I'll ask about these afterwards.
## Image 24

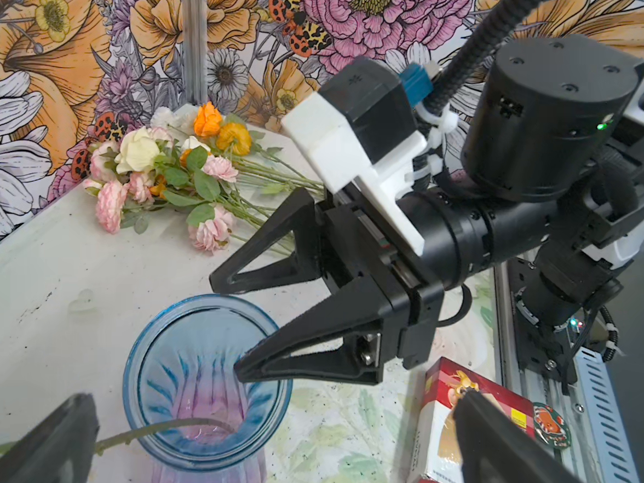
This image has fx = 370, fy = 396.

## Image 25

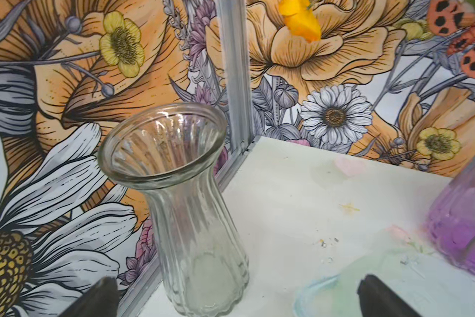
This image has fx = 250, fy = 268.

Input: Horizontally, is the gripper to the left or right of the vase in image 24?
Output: right
